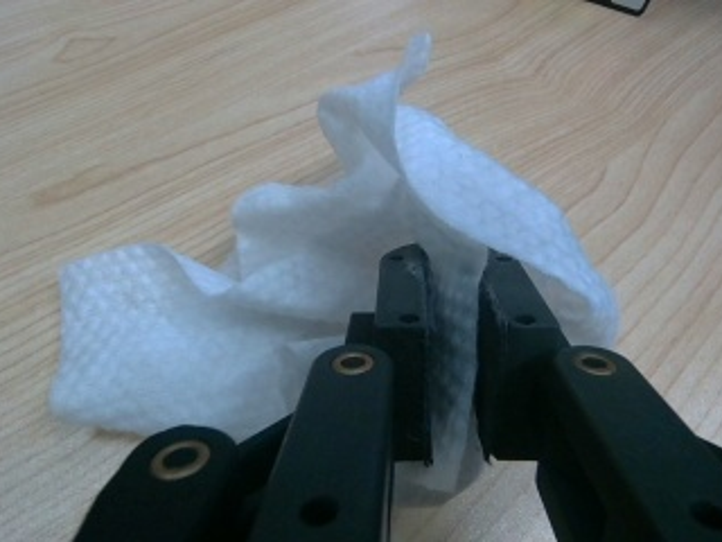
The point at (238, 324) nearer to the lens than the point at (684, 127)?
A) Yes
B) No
A
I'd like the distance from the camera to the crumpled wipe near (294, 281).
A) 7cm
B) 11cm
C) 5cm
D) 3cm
B
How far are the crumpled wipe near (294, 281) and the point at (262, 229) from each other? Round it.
2cm
